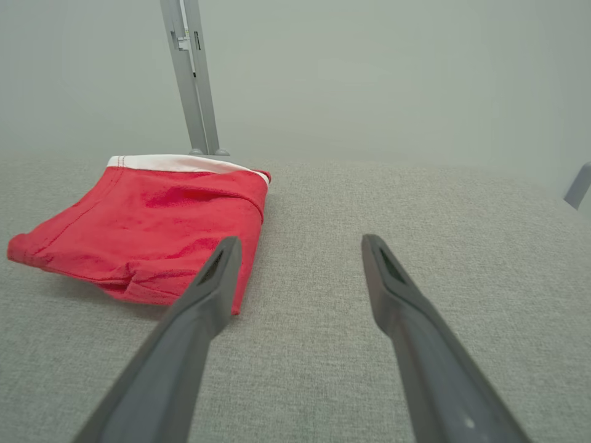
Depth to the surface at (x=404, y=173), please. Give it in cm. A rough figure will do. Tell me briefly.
The surface at (x=404, y=173) has a depth from the camera of 40 centimetres.
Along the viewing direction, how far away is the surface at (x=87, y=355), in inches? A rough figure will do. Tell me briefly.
Relative to the camera, the surface at (x=87, y=355) sits at a depth of 7 inches.
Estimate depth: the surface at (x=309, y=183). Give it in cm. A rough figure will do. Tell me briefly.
From the lens, the surface at (x=309, y=183) is about 36 centimetres away.
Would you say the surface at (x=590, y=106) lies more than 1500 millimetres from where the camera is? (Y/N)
N
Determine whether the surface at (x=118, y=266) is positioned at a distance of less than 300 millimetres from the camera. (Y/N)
Y
